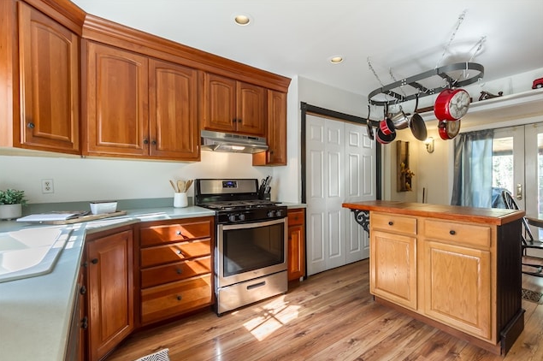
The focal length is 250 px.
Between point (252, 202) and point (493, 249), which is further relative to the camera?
point (252, 202)

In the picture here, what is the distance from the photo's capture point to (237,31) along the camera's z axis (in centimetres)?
207

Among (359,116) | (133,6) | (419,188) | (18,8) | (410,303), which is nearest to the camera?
(18,8)

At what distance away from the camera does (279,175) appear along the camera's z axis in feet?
10.7

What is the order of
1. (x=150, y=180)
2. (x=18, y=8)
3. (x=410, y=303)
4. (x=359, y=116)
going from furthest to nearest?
(x=359, y=116) > (x=150, y=180) > (x=410, y=303) > (x=18, y=8)

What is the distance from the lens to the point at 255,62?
262 cm

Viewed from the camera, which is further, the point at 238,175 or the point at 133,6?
the point at 238,175

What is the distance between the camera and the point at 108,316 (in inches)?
65.4

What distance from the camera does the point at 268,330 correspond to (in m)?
2.04

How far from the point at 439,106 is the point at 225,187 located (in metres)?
2.18

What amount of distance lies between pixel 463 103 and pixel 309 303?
2.26 m

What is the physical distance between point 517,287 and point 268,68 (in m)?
2.94

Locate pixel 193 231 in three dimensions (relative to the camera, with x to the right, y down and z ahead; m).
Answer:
(-0.66, 0.43, 2.15)

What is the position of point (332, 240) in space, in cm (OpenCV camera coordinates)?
(82, 81, 342)

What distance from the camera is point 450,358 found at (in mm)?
1700

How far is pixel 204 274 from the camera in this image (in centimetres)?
222

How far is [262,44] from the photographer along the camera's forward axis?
2.28 metres

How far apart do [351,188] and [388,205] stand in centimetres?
135

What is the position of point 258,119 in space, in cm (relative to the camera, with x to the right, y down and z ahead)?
(-15, -69, 287)

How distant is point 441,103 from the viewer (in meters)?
2.11

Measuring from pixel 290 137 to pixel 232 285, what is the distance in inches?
70.1

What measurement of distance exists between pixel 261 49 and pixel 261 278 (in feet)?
7.18
